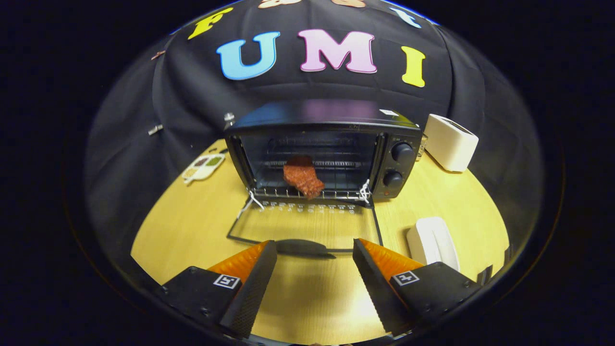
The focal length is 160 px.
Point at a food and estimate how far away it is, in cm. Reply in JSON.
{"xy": [302, 180], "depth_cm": 26.7}
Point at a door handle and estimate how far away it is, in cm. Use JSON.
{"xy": [305, 247], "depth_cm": 24.2}
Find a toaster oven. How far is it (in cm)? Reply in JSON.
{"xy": [322, 154], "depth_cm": 39.6}
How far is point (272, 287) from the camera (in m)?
0.18
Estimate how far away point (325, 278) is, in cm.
19.2
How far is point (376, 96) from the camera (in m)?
0.61
